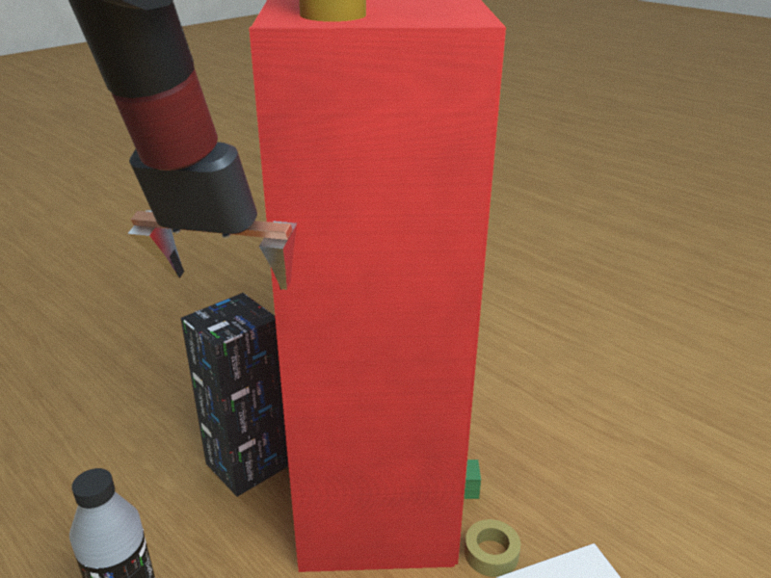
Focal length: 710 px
For this image, determine the depth of the bottle at (107, 531).
A. 31.2 centimeters
B. 56.1 centimeters
Answer:
B
For this image, determine the depth of the box at (237, 390).
A. 12.7 centimeters
B. 70.1 centimeters
C. 22.4 centimeters
D. 39.6 centimeters
Answer:
B
For this image, determine the depth of the surface at (278, 478).
A. 78.7 centimeters
B. 45.8 centimeters
C. 135.3 centimeters
Answer:
A
For this image, determine the depth of the surface at (437, 559).
A. 68.3 centimeters
B. 103.7 centimeters
Answer:
A
For this image, determine the depth of the surface at (318, 249).
A. 74.9 centimeters
B. 50.3 centimeters
C. 33.7 centimeters
Answer:
B
For this image, determine the depth of the surface at (149, 530).
A. 131.1 centimeters
B. 72.5 centimeters
Answer:
B
